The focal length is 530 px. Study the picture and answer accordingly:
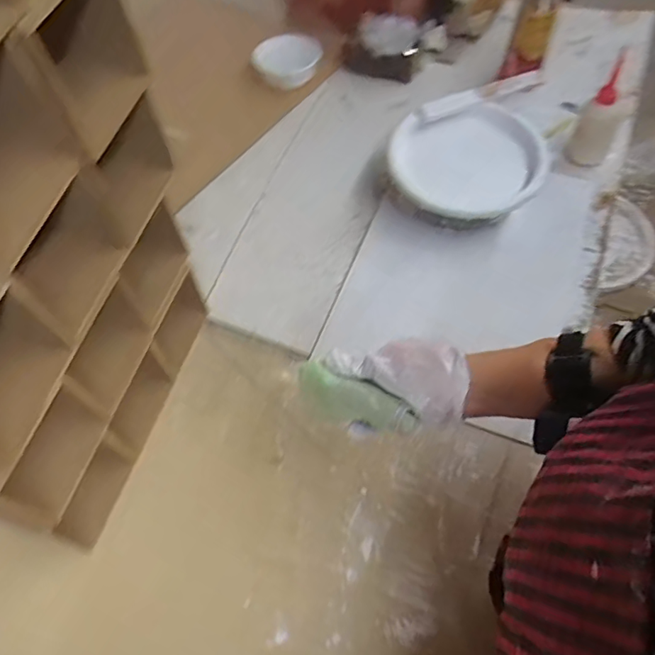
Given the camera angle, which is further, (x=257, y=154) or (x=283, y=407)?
(x=257, y=154)

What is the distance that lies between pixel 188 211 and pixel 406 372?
48.1cm

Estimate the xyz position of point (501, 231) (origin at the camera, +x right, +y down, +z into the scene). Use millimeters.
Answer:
(248, -137, 762)

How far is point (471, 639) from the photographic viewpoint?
21.86 inches

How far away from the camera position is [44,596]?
22.60 inches

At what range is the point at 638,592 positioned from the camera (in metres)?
0.251

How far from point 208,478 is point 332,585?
18.6 cm

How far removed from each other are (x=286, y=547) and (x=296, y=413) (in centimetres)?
15.7

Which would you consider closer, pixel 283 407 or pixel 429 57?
pixel 283 407

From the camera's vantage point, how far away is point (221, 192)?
2.707ft

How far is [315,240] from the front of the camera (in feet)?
2.637

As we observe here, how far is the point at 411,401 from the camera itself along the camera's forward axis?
0.489 metres

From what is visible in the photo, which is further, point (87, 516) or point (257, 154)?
point (257, 154)

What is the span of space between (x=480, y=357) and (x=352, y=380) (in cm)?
12.3

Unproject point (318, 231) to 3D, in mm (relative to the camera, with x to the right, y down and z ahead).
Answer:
(-13, -146, 813)

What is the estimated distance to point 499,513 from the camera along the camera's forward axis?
0.622 meters

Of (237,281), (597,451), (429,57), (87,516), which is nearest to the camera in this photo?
(597,451)

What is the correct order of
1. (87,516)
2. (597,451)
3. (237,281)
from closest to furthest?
1. (597,451)
2. (87,516)
3. (237,281)

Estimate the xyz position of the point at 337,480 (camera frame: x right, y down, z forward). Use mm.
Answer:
(11, 181, 635)

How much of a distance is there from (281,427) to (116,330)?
228 millimetres

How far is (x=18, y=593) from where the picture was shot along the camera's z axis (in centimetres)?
57.4

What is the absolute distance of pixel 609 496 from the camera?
0.276 meters

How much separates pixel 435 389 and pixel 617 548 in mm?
219
